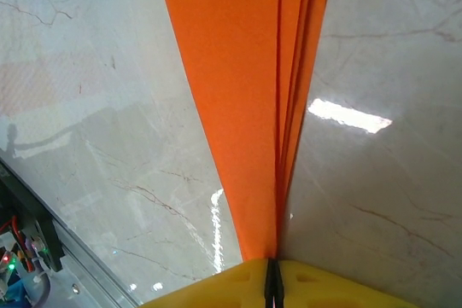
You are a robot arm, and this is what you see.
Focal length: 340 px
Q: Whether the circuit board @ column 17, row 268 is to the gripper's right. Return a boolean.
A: False
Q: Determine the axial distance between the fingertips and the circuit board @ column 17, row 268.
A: ~7.9 inches.
